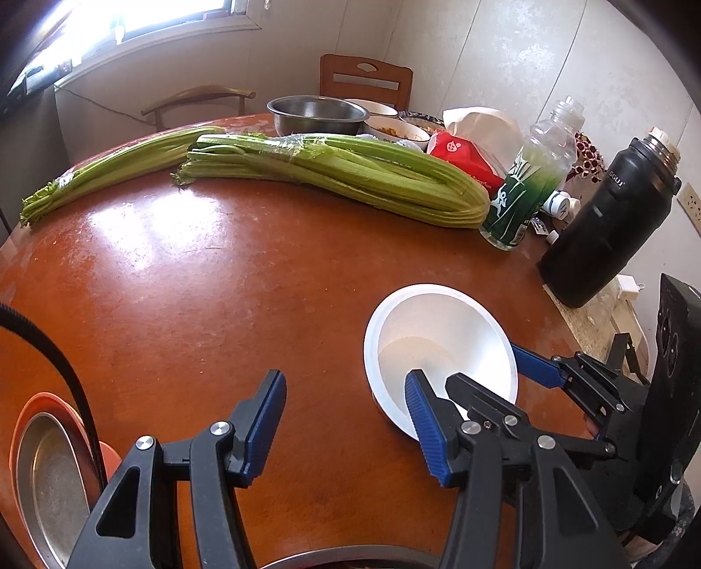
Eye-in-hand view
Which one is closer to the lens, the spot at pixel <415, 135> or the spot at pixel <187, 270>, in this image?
spot at pixel <187, 270>
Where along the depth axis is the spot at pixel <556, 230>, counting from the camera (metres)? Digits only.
0.409
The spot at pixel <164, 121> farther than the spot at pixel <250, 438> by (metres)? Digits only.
0.652
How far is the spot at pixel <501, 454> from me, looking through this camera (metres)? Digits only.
0.060
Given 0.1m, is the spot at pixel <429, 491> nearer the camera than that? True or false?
false
